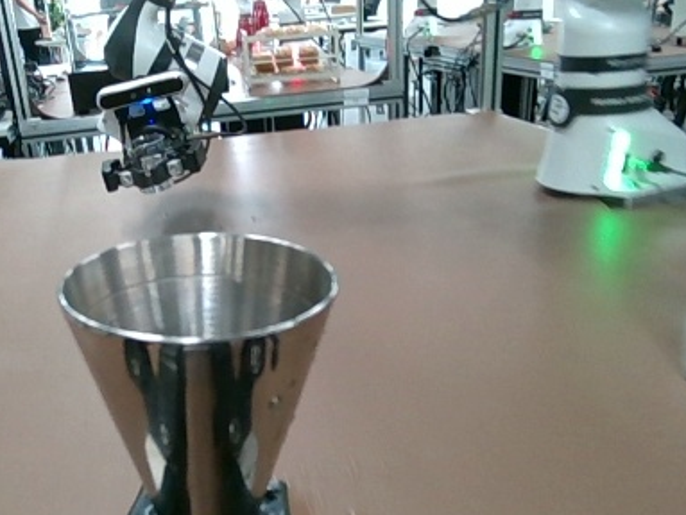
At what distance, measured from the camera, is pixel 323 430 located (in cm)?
50.3

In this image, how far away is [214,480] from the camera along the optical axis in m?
0.119

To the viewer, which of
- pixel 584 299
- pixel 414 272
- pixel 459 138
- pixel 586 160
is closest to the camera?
pixel 584 299

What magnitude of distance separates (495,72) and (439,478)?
1.364m

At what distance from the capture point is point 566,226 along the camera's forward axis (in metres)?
0.906

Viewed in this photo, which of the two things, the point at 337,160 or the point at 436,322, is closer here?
the point at 436,322

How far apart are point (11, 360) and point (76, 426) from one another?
14.6cm

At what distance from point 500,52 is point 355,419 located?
131.7 cm

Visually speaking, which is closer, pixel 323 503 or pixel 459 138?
pixel 323 503

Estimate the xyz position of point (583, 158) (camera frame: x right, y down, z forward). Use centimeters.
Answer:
(32.2, -13.4, 99.3)

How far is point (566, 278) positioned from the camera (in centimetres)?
75.3

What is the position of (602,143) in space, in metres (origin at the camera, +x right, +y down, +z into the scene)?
(0.342, -0.151, 0.978)

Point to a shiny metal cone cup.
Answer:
[197,329]

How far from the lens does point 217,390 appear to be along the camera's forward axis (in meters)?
0.108

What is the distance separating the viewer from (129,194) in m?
1.134

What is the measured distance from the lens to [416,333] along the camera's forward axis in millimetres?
642

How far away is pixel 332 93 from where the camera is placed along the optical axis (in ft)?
7.206

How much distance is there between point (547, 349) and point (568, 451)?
0.464 ft
